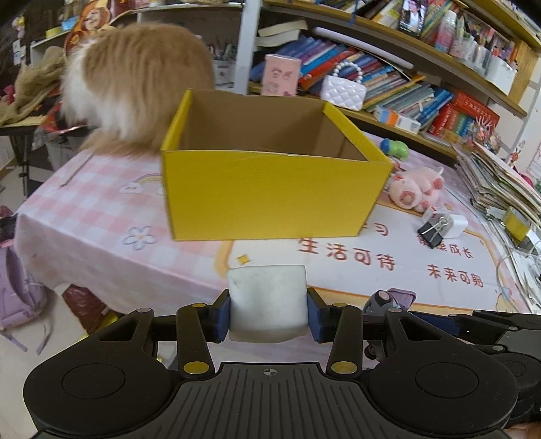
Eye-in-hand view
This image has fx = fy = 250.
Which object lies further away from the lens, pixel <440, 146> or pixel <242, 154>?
pixel <440, 146>
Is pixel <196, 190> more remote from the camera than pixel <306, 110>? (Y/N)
N
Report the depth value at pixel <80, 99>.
31.7 cm
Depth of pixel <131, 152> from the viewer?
39.8 cm
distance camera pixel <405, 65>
56.5 cm
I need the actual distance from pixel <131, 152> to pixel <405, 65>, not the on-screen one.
78.0 cm
